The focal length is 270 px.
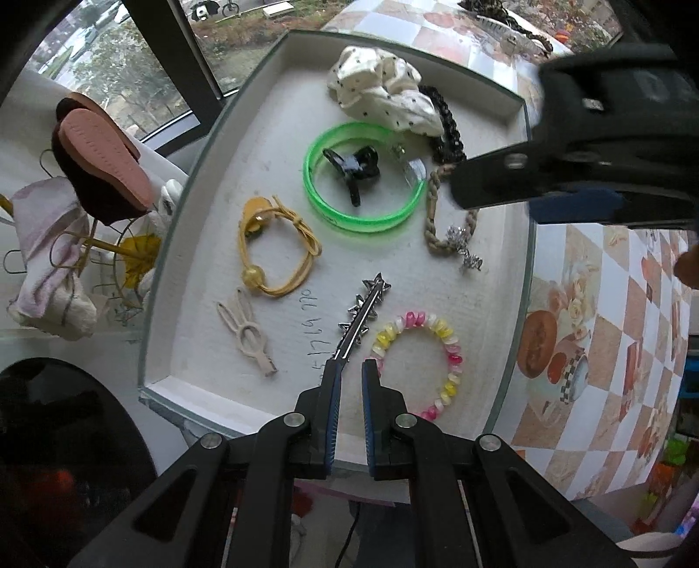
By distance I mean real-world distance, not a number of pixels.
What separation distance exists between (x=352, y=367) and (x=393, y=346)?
0.091 ft

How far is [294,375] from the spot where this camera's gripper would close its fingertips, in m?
0.046

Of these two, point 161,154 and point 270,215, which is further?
point 161,154

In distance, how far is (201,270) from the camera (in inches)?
6.19

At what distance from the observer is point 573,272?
17.8 centimetres

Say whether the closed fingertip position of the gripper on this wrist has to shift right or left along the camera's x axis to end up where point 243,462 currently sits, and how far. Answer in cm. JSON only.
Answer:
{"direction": "left", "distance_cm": 3.0}

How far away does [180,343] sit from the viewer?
0.507ft

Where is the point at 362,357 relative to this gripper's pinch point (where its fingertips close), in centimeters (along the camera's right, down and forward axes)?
(0.6, 0.1, 2.9)

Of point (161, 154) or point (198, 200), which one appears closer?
point (198, 200)

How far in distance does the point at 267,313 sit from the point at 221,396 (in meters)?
0.066

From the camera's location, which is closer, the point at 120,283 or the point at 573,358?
the point at 573,358

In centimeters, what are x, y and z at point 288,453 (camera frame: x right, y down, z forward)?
(-1.8, 4.3, 6.5)

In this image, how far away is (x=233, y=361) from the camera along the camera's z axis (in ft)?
0.510

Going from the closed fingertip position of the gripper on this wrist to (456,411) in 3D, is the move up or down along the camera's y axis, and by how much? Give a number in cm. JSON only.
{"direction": "down", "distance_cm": 4.3}

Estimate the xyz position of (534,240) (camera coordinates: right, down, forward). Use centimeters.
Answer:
(11.5, -3.7, 14.0)

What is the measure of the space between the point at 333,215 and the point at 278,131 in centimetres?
8.7

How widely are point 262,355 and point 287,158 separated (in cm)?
13.1

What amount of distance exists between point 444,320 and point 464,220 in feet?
0.229

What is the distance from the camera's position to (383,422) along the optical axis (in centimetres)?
7.6

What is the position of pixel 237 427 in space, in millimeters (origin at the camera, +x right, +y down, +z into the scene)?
(-66, 74, 132)

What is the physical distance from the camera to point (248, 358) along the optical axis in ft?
0.512

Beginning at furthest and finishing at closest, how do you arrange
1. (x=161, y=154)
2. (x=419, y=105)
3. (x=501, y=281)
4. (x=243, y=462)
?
(x=161, y=154) → (x=501, y=281) → (x=419, y=105) → (x=243, y=462)

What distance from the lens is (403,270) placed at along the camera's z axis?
164 millimetres

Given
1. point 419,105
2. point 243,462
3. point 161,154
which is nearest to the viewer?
point 243,462

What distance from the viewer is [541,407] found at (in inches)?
6.65

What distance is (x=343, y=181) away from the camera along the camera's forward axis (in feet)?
0.536

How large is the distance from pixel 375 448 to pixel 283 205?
0.147 metres
